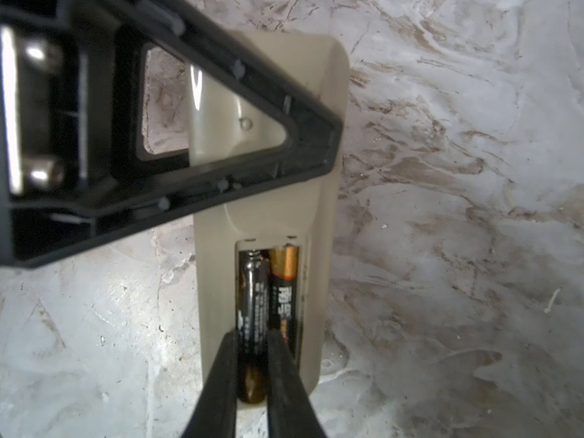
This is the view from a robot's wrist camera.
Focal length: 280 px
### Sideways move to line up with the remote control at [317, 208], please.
2.1 centimeters right

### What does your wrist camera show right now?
It shows a pale, battery-powered device, probably a remote control, lying on a marbled surface with two batteries in its open compartment and black gripper parts over it.

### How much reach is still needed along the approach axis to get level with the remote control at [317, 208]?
1.4 centimeters

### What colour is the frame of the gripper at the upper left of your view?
The gripper frame is black.

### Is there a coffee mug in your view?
No, there is no coffee mug in view.

